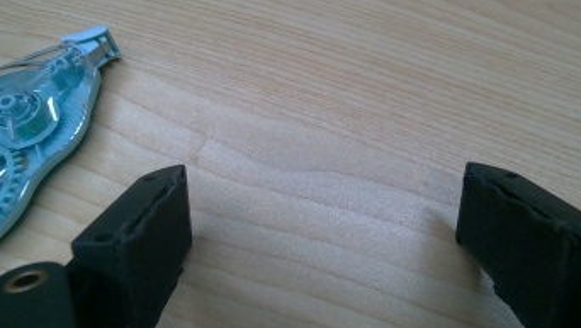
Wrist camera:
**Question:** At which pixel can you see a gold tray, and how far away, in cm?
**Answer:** This image doesn't seem to have a gold tray in it.

**Question:** does the dispenser exceed 8.5 cm in distance from the camera
Return a boolean.
**Answer:** true

